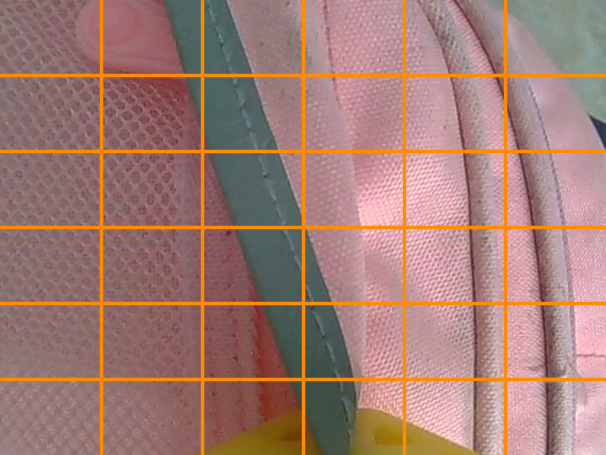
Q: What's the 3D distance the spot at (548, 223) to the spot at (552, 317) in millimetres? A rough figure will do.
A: 22 millimetres
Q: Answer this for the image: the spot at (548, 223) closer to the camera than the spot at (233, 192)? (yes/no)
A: no
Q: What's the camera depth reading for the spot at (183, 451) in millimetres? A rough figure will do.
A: 98 millimetres
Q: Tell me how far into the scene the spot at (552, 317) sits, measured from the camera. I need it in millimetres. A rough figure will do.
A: 128 millimetres
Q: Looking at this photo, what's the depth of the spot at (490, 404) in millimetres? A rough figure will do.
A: 116 millimetres
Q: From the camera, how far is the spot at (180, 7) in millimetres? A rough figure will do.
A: 90 millimetres
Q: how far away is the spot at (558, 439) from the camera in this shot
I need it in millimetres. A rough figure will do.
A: 129 millimetres
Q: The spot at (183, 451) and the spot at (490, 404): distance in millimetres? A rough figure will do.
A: 62 millimetres
